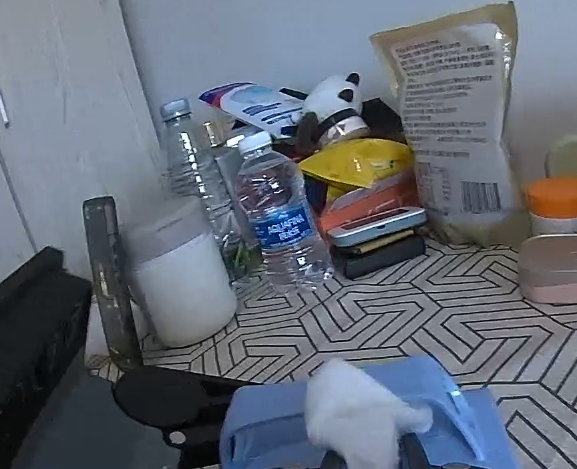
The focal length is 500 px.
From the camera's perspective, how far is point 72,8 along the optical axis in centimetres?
95.9

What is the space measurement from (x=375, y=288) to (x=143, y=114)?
0.86 metres

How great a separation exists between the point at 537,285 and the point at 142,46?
39.77 inches

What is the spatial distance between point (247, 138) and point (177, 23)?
62.0 cm

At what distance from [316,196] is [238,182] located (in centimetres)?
9.1

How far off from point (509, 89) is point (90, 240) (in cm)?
37.1

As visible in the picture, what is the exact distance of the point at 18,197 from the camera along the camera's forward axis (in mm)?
930

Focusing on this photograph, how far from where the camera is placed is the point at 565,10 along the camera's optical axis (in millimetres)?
404

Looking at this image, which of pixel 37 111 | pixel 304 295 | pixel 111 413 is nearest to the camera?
pixel 111 413

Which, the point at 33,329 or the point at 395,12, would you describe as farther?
the point at 395,12

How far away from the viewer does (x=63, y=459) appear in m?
0.16

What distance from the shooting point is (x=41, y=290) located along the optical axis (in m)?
0.17

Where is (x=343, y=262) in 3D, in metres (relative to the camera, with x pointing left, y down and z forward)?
(-0.053, 0.027, 0.479)

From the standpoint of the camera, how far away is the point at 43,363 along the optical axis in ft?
0.48

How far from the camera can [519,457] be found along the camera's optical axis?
0.668ft

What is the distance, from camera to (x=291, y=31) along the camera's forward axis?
71.2 centimetres

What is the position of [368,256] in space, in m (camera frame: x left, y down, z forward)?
(-0.075, 0.020, 0.460)

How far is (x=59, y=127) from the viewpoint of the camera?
0.98 m

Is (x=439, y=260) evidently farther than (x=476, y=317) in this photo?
Yes

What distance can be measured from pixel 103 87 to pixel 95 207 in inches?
29.76

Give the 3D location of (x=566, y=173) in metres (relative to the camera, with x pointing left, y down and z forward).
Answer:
(-0.251, -0.067, 0.408)

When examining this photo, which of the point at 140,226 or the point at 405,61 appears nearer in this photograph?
the point at 140,226

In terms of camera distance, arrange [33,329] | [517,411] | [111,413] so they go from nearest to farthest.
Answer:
[33,329] < [111,413] < [517,411]
